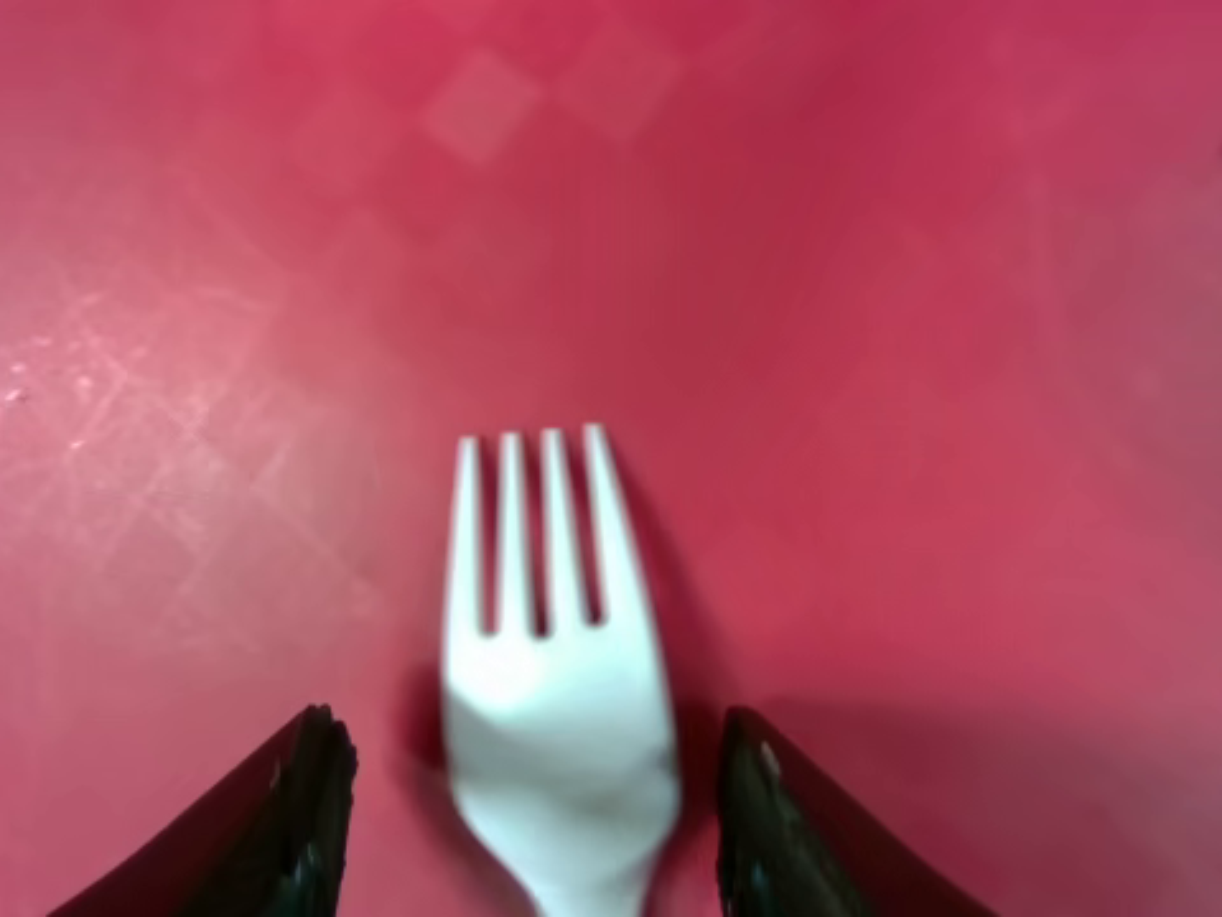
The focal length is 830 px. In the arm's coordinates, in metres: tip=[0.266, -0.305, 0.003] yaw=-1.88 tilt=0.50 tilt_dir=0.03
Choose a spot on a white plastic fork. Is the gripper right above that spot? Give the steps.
White plastic fork: at (558, 719)
Where the gripper would land: (527, 753)
Gap right in the image ≈ 0.004 m
Gap up in the image ≈ 0.004 m
Image right, in the arm's axes = (cos(yaw), sin(yaw)) = (cos(-1.88), sin(-1.88)) = (-0.304, -0.953)
Image up, in the arm's axes = (-sin(yaw), cos(yaw)) = (0.953, -0.304)
Move = gap right × image right + gap up × image up = 0.004 × (-0.304, -0.953) + 0.004 × (0.953, -0.304) = (0.003, -0.005) m
Goal = tip + move = (0.266, -0.305) + (0.003, -0.005) = (0.269, -0.310) m
Distance to move = √(0.003² + (-0.005)²) = 0.006 m
Lined up (within 0.02 m)? 0.006 < 0.02, so yes
